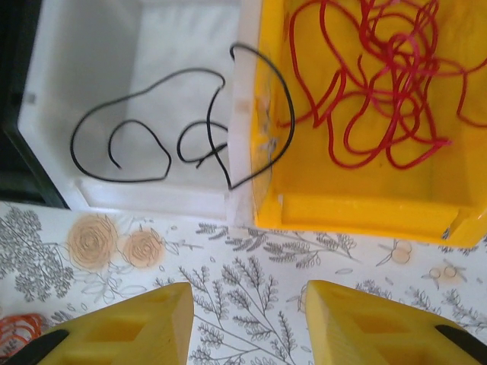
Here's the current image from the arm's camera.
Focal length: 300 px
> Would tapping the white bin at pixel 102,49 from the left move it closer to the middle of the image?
Yes
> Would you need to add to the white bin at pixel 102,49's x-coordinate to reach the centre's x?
Yes
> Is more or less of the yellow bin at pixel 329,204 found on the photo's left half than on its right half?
Less
